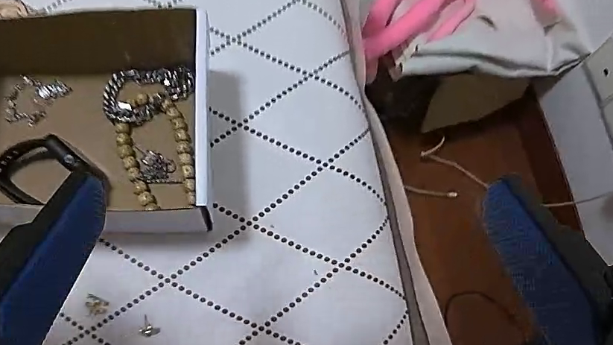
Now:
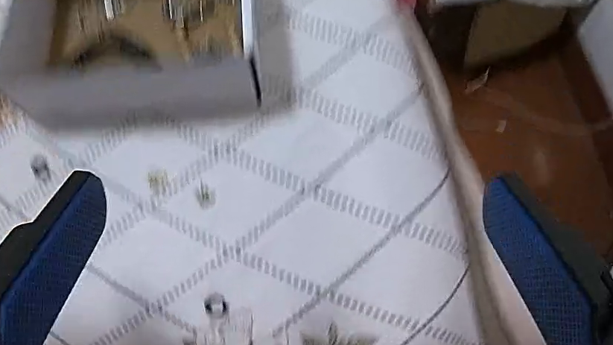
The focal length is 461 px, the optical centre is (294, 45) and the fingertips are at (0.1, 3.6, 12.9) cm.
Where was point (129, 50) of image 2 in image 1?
[64, 155]
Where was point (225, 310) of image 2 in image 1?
out of view
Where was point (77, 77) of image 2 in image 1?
[6, 187]
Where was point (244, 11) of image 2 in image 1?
[198, 132]
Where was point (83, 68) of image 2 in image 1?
[12, 175]
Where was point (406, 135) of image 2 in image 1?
[366, 273]
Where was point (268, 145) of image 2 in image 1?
[219, 278]
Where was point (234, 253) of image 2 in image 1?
out of view
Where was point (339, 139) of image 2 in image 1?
[295, 275]
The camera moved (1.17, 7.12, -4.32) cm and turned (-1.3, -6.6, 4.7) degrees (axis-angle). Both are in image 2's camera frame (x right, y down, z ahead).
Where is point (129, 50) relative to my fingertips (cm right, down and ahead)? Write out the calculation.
Same point in image 1: (64, 155)
Lens distortion: too large to triangulate
Depth by eye: about 31.9 cm
Right of the camera: about -12.0 cm
Down from the camera: about 0.4 cm
Offset = (right, down, depth) - fingertips = (-12.0, 0.4, 31.9) - (0.1, 3.6, 12.9) = (-12.1, -3.2, 19.0) cm
Between the fingers? no
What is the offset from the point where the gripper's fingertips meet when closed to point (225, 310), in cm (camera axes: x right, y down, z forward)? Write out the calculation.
Same point in image 1: out of view, so can't triangulate
Depth by eye: about 24.1 cm
Right of the camera: about -4.1 cm
Down from the camera: about 15.9 cm
Offset = (right, down, depth) - fingertips = (-4.1, 15.9, 24.1) - (0.1, 3.6, 12.9) = (-4.2, 12.3, 11.2) cm
Between the fingers? no
